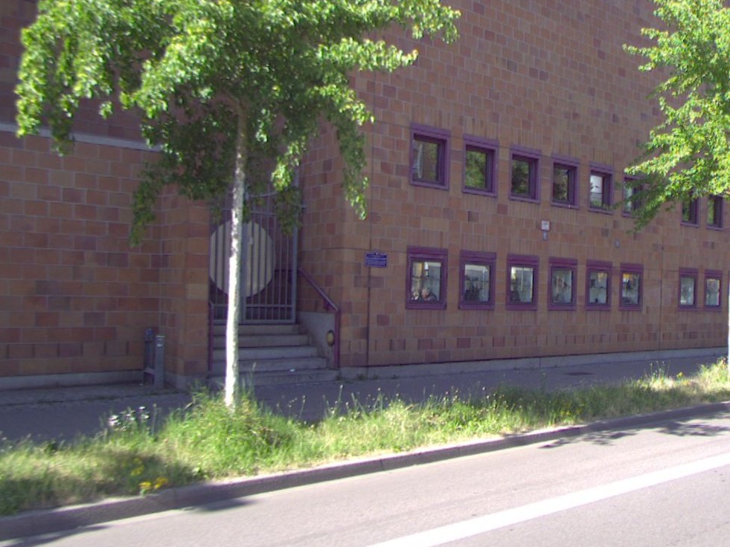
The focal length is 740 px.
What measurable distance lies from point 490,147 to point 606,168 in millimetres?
3433

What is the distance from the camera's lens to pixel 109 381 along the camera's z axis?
10475mm

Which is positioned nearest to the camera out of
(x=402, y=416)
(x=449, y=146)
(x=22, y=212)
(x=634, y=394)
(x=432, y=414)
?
(x=402, y=416)

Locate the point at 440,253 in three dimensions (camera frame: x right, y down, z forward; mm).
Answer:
(1325, -332, 12727)

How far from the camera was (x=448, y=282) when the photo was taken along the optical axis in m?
12.8

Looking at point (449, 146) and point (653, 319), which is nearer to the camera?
point (449, 146)

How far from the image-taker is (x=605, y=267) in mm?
15350

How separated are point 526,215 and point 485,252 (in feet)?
4.23

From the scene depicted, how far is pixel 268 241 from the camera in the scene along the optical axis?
1211 cm

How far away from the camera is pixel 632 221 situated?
15.9m

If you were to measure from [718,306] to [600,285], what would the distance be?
4.53 metres

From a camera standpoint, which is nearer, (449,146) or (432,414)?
(432,414)

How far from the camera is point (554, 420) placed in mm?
8745

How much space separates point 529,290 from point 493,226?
1.68 metres

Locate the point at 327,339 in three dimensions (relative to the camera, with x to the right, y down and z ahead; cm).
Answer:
(-59, 102, 1195)

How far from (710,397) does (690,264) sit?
731 centimetres

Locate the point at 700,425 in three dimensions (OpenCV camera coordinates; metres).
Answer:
(4.24, 1.85, 8.96)

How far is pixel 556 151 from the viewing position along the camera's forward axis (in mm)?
14452

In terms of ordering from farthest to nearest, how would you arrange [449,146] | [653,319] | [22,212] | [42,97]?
[653,319], [449,146], [22,212], [42,97]

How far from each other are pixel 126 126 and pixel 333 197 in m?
4.10

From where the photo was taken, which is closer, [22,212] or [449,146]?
[22,212]

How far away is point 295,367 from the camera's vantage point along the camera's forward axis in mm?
11180

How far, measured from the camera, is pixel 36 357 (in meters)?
9.96
